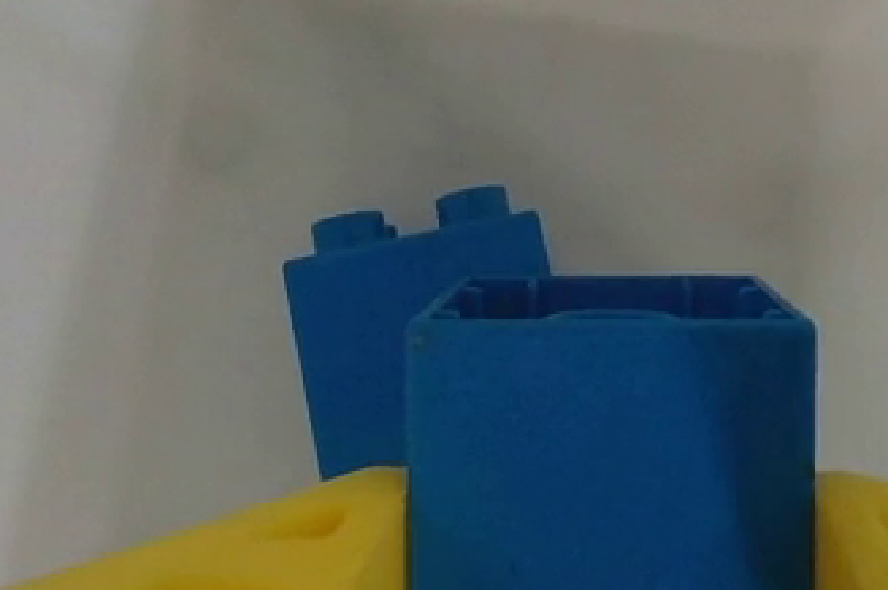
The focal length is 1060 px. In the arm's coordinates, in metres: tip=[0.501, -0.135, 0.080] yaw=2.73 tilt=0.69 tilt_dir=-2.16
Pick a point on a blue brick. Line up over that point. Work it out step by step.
Blue brick: pixel (607, 539)
Where the gripper would land: (613, 525)
Gap right in the picture ≈ -0.003 m
Gap up in the picture ≈ 0.001 m
Picture right, in the arm's axes = (cos(yaw), sin(yaw)) = (cos(2.73), sin(2.73)) = (-0.916, 0.400)
Picture up, in the arm's axes = (-sin(yaw), cos(yaw)) = (-0.400, -0.916)
Move = gap right × picture right + gap up × picture up = -0.003 × (-0.916, 0.400) + 0.001 × (-0.400, -0.916) = (0.002, -0.002) m
Target = tip + move = (0.501, -0.135) + (0.002, -0.002) = (0.503, -0.137) m
Distance to move = √(0.002² + (-0.002)²) = 0.003 m
Lined up before moving (within 0.02 m)? 0.003 < 0.02, so yes
